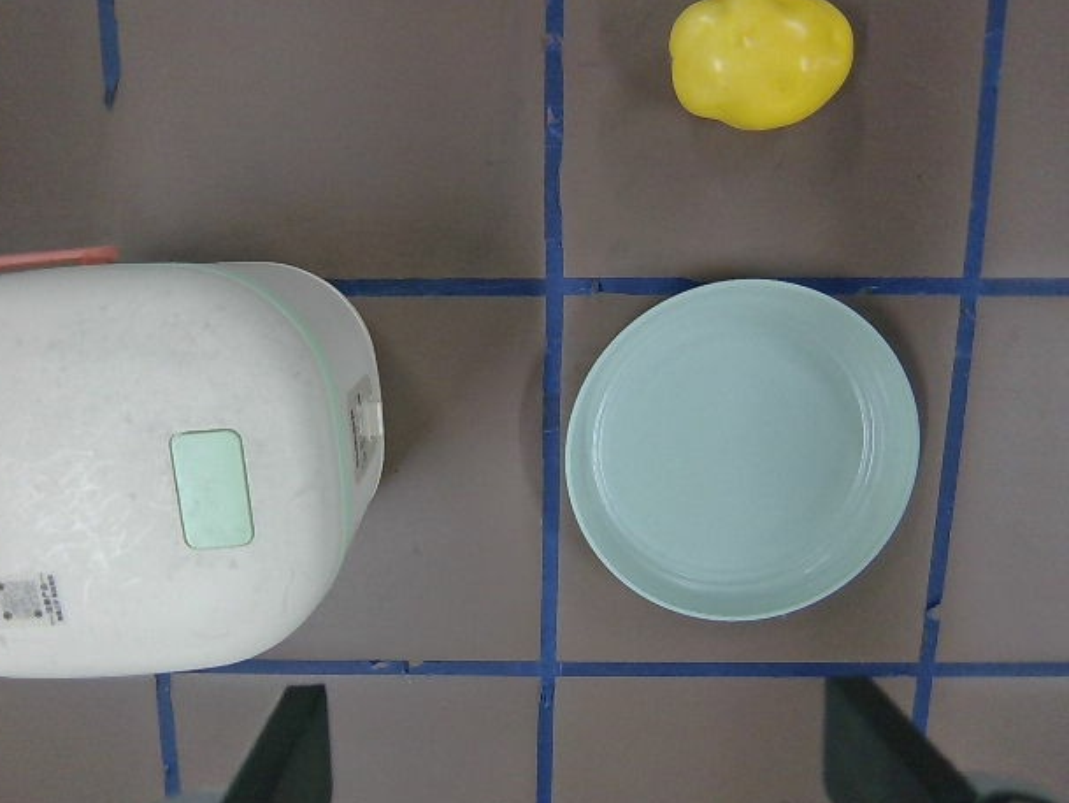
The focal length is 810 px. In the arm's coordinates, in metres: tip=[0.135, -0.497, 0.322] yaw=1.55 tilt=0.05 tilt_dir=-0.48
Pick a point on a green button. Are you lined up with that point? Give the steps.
Green button: pixel (209, 462)
Where the gripper would land: (545, 422)
Gap right in the picture ≈ -0.127 m
Gap up in the picture ≈ 0.018 m (measured in the arm's xy plane; from this camera angle, the point appears below the landing spot)
Picture right, in the arm's axes = (cos(yaw), sin(yaw)) = (cos(1.55), sin(1.55)) = (0.021, 1.000)
Picture up, in the arm's axes = (-sin(yaw), cos(yaw)) = (-1.000, 0.021)
Move = gap right · picture right + gap up · picture up = -0.127 · (0.021, 1.000) + 0.018 · (-1.000, 0.021) = (-0.021, -0.127) m
New position = tip + move = (0.135, -0.497) + (-0.021, -0.127) = (0.114, -0.624) m
Length of the move = √((-0.021)² + (-0.127)²) = 0.129 m
Lined up (within 0.02 m)? 0.129 ≥ 0.02, so no
